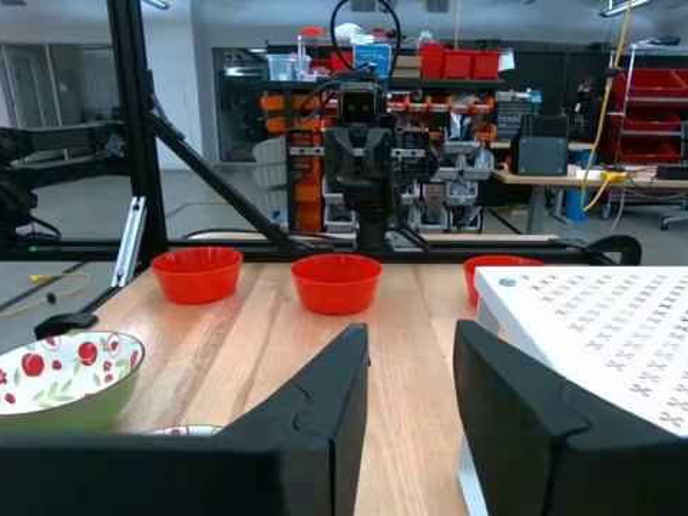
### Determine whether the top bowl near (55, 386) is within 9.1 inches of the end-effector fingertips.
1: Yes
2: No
2

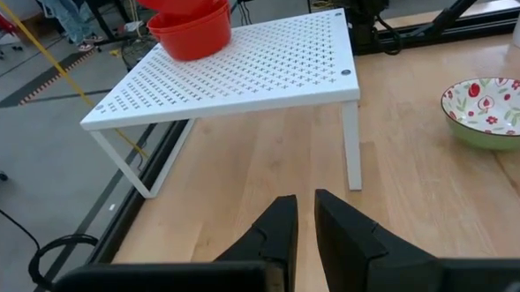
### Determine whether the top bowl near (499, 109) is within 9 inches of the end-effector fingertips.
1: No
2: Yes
1

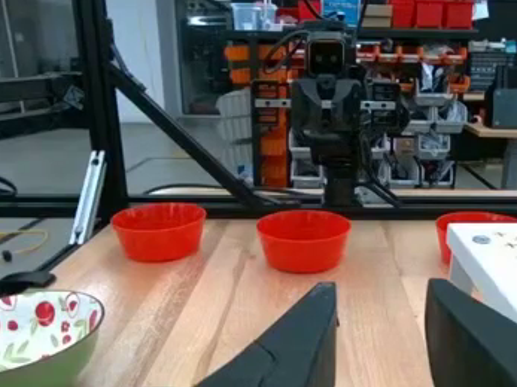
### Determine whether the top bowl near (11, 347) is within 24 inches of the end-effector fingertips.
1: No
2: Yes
2

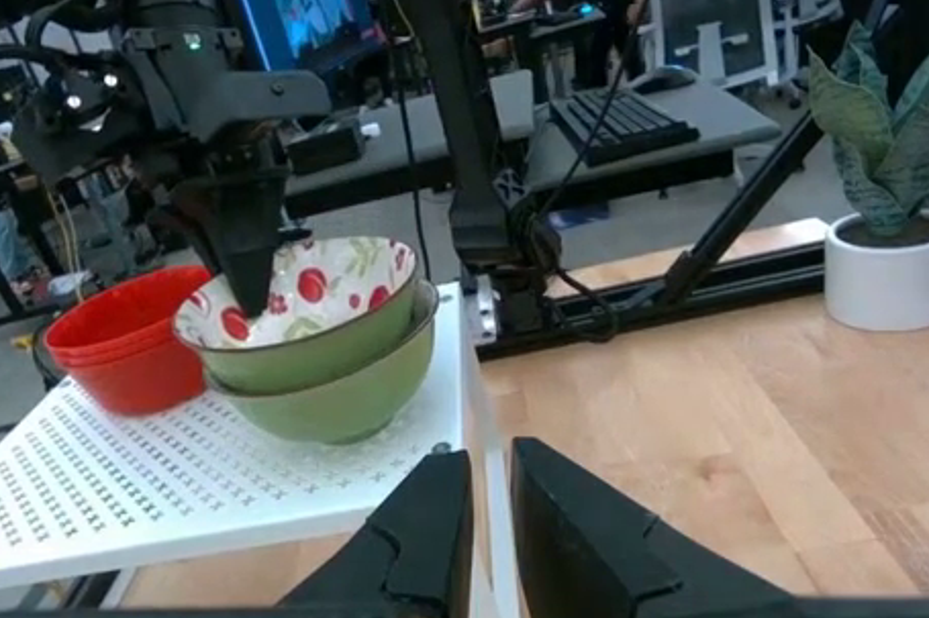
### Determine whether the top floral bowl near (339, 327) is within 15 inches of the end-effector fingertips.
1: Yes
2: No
1

